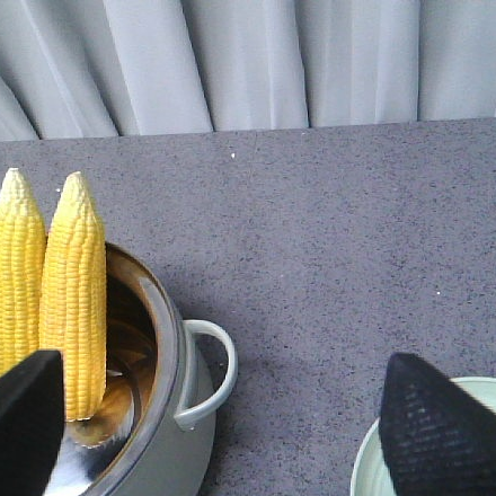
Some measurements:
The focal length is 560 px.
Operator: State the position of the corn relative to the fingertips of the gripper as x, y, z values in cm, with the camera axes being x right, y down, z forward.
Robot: -10.9, 1.5, 27.5
